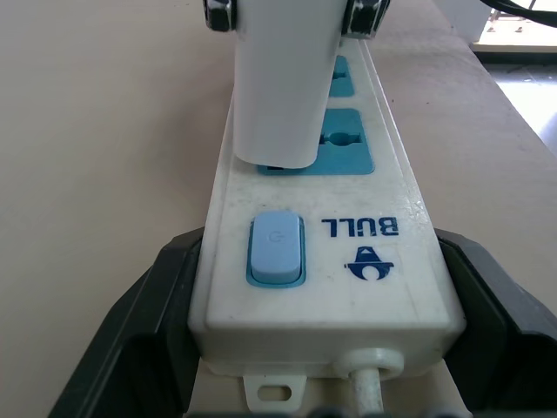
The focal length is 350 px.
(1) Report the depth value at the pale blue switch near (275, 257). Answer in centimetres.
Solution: 7.7 cm.
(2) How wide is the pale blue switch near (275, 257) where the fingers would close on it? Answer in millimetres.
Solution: Roughly 11 mm.
